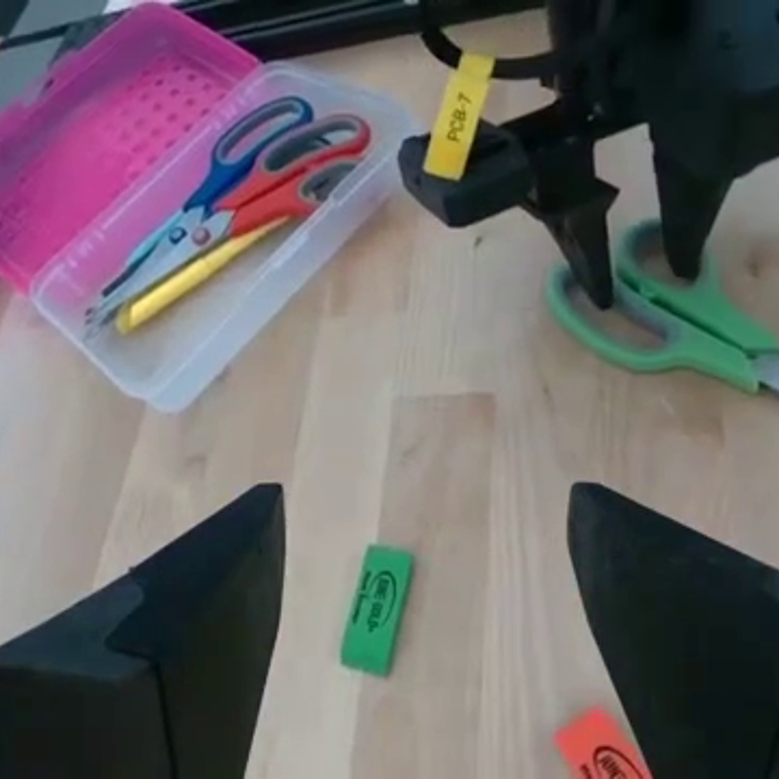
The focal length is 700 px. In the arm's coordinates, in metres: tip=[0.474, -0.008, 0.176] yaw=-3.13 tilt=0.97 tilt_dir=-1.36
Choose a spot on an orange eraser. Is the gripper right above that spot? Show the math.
Orange eraser: pixel (604, 738)
Spot straight below the gripper: (534, 715)
Error right in the image ≈ 0.023 m
Error up in the image ≈ -0.010 m
Image right, in the arm's axes = (cos(yaw), sin(yaw)) = (cos(-3.13), sin(-3.13)) = (-1.000, -0.012)
Image up, in the arm's axes = (-sin(yaw), cos(yaw)) = (0.012, -1.000)
Move = error right * image right + error up * image up = 0.023 * (-1.000, -0.012) + (-0.010) * (0.012, -1.000) = (-0.023, 0.010) m
Target = tip + move = (0.474, -0.008) + (-0.023, 0.010) = (0.451, 0.002) m
Distance to move = sqrt((-0.023)^2 + 0.010^2) = 0.025 m
Lined up (within 0.02 m)? 0.025 >= 0.02, so no
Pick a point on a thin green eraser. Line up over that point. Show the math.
Thin green eraser: pixel (388, 565)
Spot straight below the gripper: (534, 715)
Error right in the image ≈ -0.050 m
Error up in the image ≈ 0.058 m
Image right, in the arm's axes = (cos(yaw), sin(yaw)) = (cos(-3.13), sin(-3.13)) = (-1.000, -0.012)
Image up, in the arm's axes = (-sin(yaw), cos(yaw)) = (0.012, -1.000)
Move = error right * image right + error up * image up = -0.050 * (-1.000, -0.012) + 0.058 * (0.012, -1.000) = (0.051, -0.057) m
Target = tip + move = (0.474, -0.008) + (0.051, -0.057) = (0.525, -0.065) m
Distance to move = sqrt(0.051^2 + (-0.057)^2) = 0.076 m
Already lined up (within 0.02 m)? 0.076 >= 0.02, so no
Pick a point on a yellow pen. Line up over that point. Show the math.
Yellow pen: pixel (161, 295)
Spot straight below the gripper: (534, 715)
Error right in the image ≈ -0.177 m
Error up in the image ≈ 0.225 m
Image right, in the arm's axes = (cos(yaw), sin(yaw)) = (cos(-3.13), sin(-3.13)) = (-1.000, -0.012)
Image up, in the arm's axes = (-sin(yaw), cos(yaw)) = (0.012, -1.000)
Move = error right * image right + error up * image up = -0.177 * (-1.000, -0.012) + 0.225 * (0.012, -1.000) = (0.180, -0.223) m
Target = tip + move = (0.474, -0.008) + (0.180, -0.223) = (0.654, -0.231) m
Distance to move = sqrt(0.180^2 + (-0.223)^2) = 0.287 m
Already lined up (within 0.02 m)? 0.287 >= 0.02, so no
